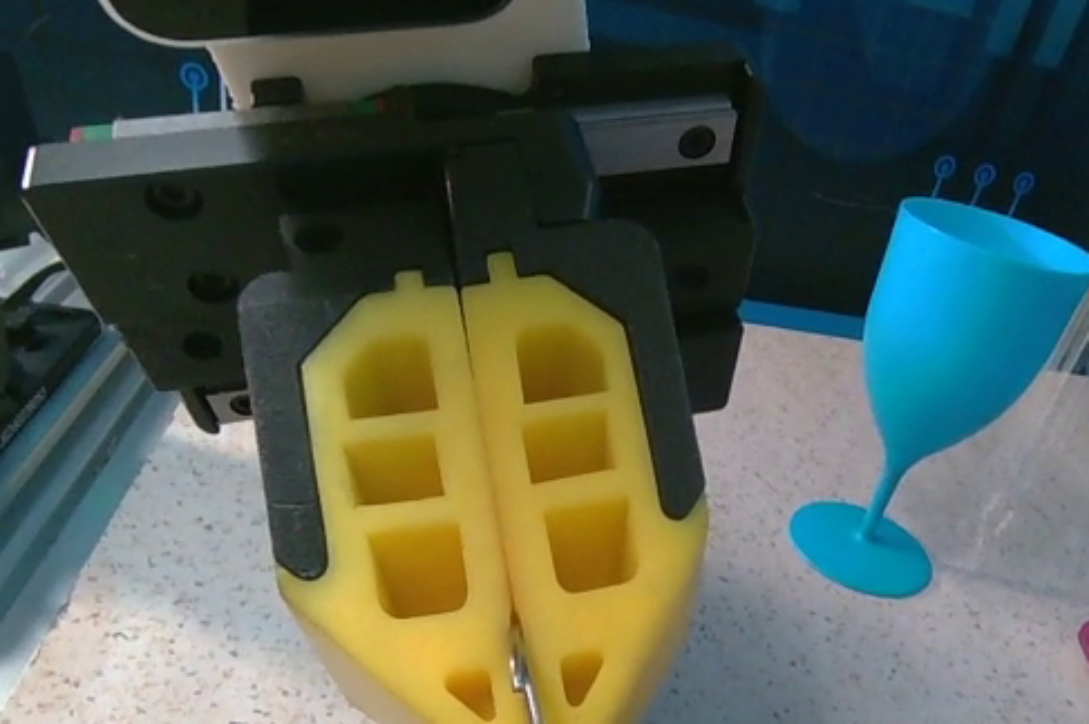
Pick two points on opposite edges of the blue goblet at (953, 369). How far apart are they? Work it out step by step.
Physical size: about 18.3 cm
Endpoints: (876, 594), (1006, 216)
Size in the image = sqrt((1006 - 876)^2 + (594 - 216)^2) = 400 px
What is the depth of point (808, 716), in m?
0.339
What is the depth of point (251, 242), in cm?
12.1
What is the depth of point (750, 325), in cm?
71.0
